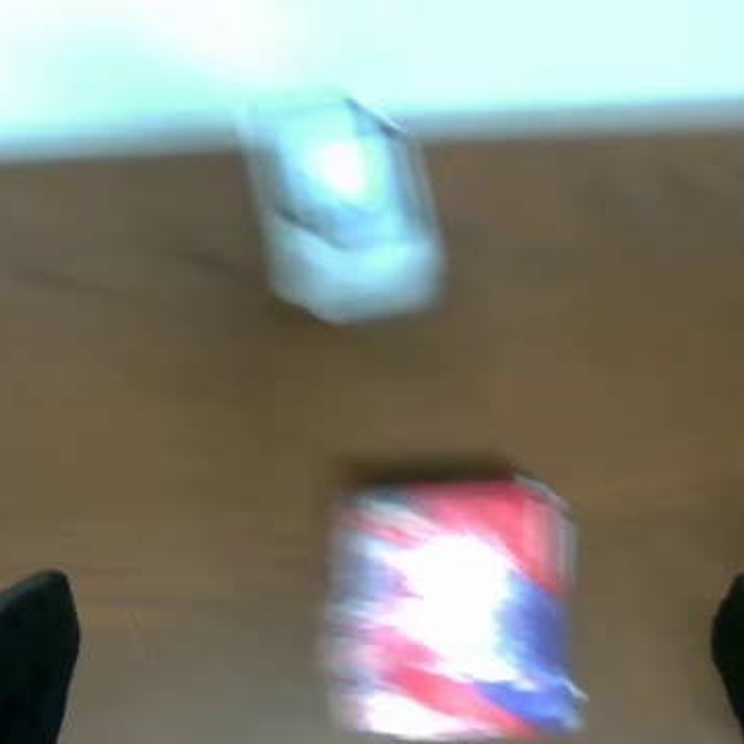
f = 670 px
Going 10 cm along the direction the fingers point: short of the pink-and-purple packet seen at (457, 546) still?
Yes
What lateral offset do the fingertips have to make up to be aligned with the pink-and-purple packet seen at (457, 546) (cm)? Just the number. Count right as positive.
+3.5
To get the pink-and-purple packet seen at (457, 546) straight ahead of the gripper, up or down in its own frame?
down
